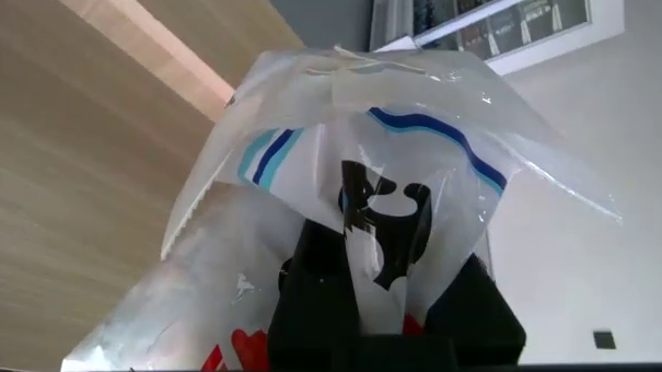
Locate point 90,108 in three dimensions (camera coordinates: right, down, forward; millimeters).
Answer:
(-389, -125, 580)

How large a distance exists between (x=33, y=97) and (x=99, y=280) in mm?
281

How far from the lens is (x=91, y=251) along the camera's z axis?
535 millimetres

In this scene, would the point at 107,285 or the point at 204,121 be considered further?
the point at 204,121

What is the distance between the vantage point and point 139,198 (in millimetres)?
617

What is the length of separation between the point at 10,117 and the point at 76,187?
4.75 inches

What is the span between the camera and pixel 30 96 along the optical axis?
51.3cm

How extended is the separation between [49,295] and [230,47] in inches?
16.13

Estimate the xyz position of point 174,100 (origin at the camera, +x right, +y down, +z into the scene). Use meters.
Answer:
(-0.313, -0.172, 0.719)

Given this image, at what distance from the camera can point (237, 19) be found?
1.651 feet

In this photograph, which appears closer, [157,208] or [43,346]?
[43,346]

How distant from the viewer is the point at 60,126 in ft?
1.77

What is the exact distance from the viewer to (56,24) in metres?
0.56

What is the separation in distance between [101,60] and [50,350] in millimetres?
449

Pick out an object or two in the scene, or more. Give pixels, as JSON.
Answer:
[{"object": "clear plastic packet", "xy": [349, 151]}]

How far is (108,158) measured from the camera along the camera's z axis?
23.18 inches

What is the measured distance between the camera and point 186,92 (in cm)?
72.3
